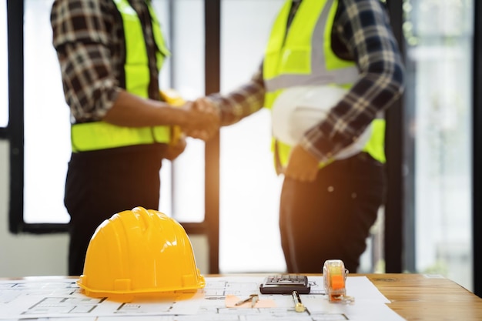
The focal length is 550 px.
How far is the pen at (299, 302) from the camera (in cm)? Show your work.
Edge pixels: (293, 291), (303, 311)
Actual span across the view ≈ 4.4 cm
Apparent span = √((303 - 293)² + (311 - 291)²) = 22 px
Depth = focal length · actual span / apparent span = 550 · 4.4 / 22 = 110.0 cm
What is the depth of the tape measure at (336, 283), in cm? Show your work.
Edge pixels: (332, 259), (340, 301)
Actual span across the view ≈ 8.2 cm
Apparent span = √((340 - 332)² + (301 - 259)²) = 43 px
Depth = focal length · actual span / apparent span = 550 · 8.2 / 43 = 104.9 cm
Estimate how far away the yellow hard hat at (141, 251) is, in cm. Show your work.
Edge pixels: (77, 281), (205, 281)
Actual span across the view ≈ 26.3 cm
Apparent span = 205 - 77 = 128 px
Depth = focal length · actual span / apparent span = 550 · 26.3 / 128 = 113.0 cm
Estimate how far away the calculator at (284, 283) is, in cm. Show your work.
Edge pixels: (260, 285), (310, 285)
Actual span across the view ≈ 10.5 cm
Apparent span = 310 - 260 = 50 px
Depth = focal length · actual span / apparent span = 550 · 10.5 / 50 = 115.5 cm
